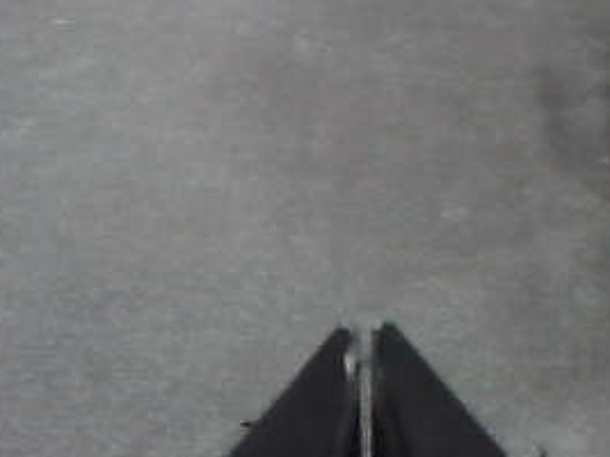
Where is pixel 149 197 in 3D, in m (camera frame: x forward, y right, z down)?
(0.341, -0.050, -0.010)

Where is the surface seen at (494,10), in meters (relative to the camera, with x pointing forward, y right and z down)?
(0.455, 0.085, -0.098)

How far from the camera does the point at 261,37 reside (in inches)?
16.85

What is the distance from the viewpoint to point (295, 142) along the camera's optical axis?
0.369 metres

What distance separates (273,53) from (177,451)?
198mm

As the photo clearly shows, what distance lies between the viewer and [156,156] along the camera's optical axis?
360 millimetres

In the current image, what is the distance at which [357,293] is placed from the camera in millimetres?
309

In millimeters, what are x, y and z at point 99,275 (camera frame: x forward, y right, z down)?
(313, -60, 13)

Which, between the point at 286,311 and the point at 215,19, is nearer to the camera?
the point at 286,311

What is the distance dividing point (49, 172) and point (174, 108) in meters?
0.055

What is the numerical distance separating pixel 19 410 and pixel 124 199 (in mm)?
87

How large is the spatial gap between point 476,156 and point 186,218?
106 millimetres

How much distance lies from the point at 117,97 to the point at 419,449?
310mm

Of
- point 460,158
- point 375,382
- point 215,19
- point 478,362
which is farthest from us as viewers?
point 215,19

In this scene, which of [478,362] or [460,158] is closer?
[478,362]

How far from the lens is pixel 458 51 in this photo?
42.5cm

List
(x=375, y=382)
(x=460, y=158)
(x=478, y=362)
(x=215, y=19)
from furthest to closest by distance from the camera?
(x=215, y=19)
(x=460, y=158)
(x=478, y=362)
(x=375, y=382)

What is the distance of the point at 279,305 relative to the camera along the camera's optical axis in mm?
305

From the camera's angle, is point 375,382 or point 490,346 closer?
point 375,382

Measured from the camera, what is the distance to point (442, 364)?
28.8cm

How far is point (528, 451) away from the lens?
0.874 feet

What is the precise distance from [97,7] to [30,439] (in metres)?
0.229

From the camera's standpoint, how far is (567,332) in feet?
0.981
